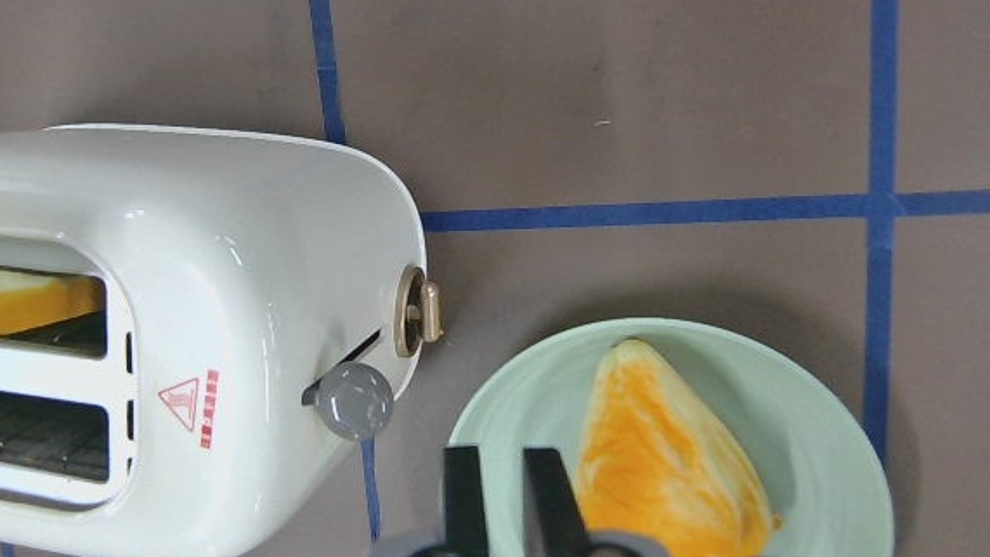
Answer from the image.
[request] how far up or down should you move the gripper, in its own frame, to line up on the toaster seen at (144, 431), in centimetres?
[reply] 2.7 centimetres down
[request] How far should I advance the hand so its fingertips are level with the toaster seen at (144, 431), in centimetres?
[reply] 10.9 centimetres
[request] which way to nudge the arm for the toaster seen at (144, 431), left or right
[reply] left
